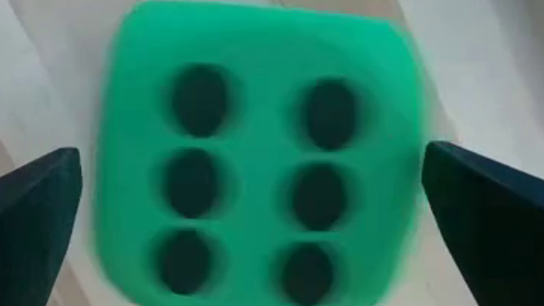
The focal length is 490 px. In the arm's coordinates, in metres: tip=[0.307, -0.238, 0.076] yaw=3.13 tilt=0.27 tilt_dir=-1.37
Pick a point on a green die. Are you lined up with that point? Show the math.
Green die: pixel (258, 154)
Where the gripper would land: (263, 172)
Gap right in the picture ≈ -0.002 m
Gap up in the picture ≈ 0.004 m
Picture right, in the arm's axes = (cos(yaw), sin(yaw)) = (cos(3.13), sin(3.13)) = (-1.000, 0.012)
Picture up, in the arm's axes = (-sin(yaw), cos(yaw)) = (-0.012, -1.000)
Move = gap right × picture right + gap up × picture up = -0.002 × (-1.000, 0.012) + 0.004 × (-0.012, -1.000) = (0.002, -0.004) m
Target = tip + move = (0.307, -0.238) + (0.002, -0.004) = (0.309, -0.242) m
Distance to move = √(0.002² + (-0.004)²) = 0.004 m
Lined up (within 0.02 m)? 0.004 < 0.02, so yes
